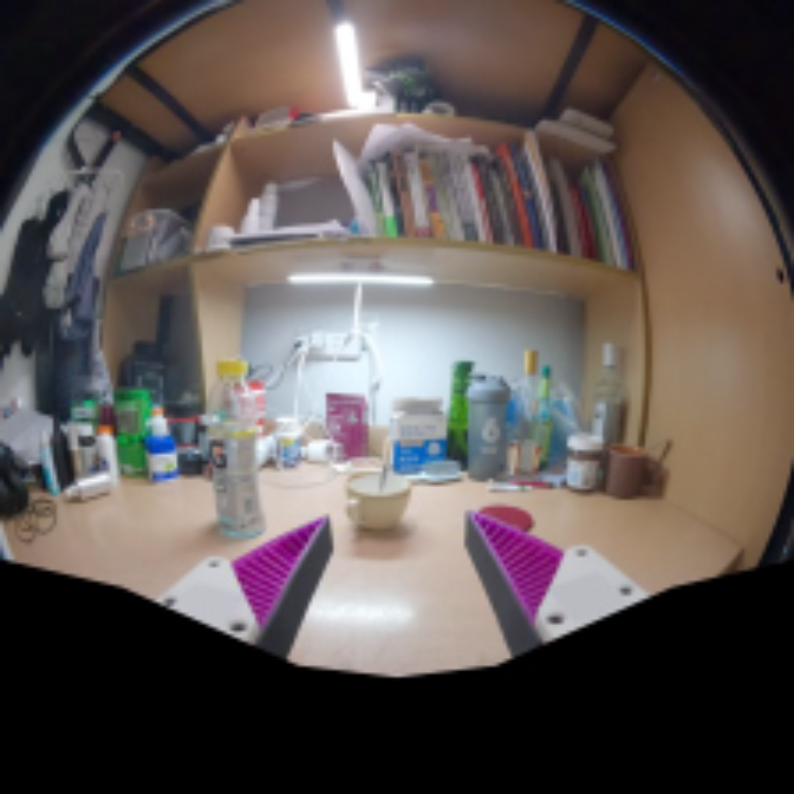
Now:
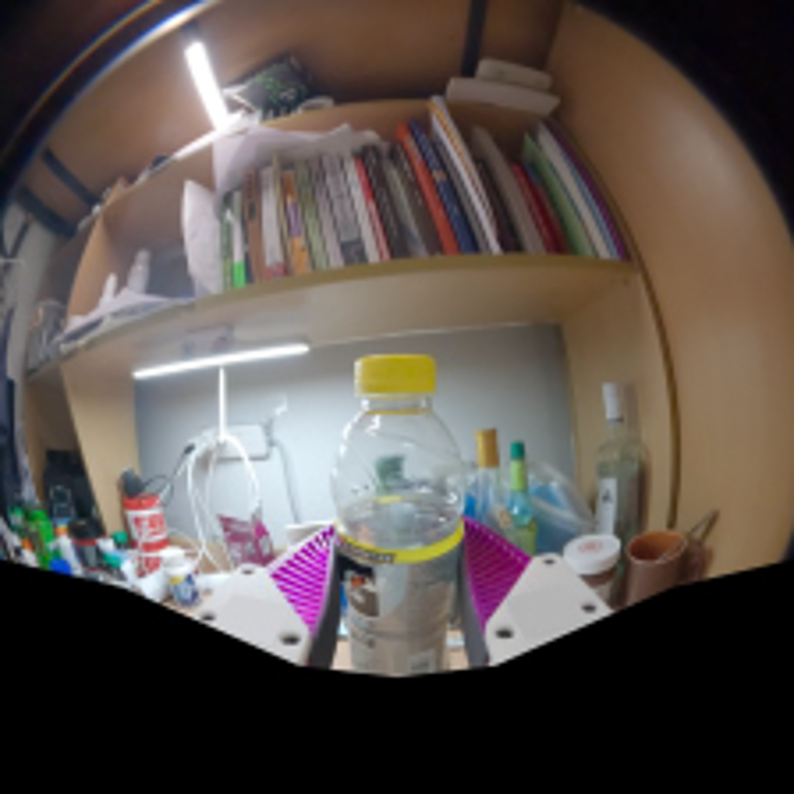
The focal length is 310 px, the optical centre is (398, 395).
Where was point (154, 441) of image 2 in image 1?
[250, 340]
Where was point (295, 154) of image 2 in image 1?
[430, 148]
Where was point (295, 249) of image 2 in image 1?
[435, 220]
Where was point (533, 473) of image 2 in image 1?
[553, 390]
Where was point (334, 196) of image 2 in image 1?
[457, 188]
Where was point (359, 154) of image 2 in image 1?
[473, 159]
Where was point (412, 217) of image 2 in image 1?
[507, 216]
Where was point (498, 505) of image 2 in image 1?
[530, 407]
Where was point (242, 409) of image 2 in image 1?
[345, 320]
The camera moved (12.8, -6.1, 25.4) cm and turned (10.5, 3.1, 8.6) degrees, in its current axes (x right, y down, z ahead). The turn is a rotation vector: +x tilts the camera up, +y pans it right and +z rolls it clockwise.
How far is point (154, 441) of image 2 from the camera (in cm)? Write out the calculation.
In image 1: (250, 340)
Lens distortion: too large to triangulate
Estimated depth ~ 63.4 cm
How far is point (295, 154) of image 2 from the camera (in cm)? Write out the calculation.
In image 1: (430, 148)
Lens distortion: too large to triangulate
Estimated depth ~ 35.9 cm
